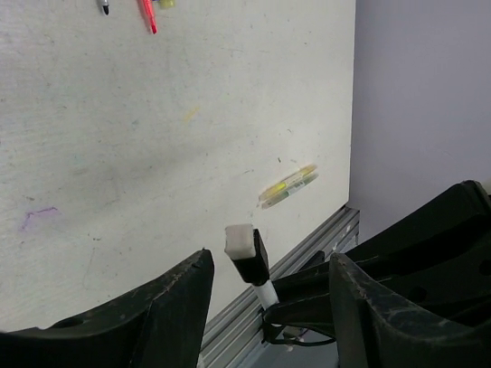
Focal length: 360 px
Prompt: Is the red pen less than 500 millimetres from the gripper's fingertips?
Response: Yes.

Prompt: Sideways adjustment for the yellow highlighter seen at x=287, y=182? I need it in millimetres. Answer in a sentence.
Response: To be in line with the yellow highlighter seen at x=287, y=182, the fingertips should slide 11 millimetres right.

Prompt: Forward distance along the approach axis, fingertips to the yellow highlighter seen at x=287, y=182? I need it in millimetres. Answer in a sentence.
Response: The forward offset of the yellow highlighter seen at x=287, y=182 from the gripper's fingertips along the gripper's axis is 285 millimetres.

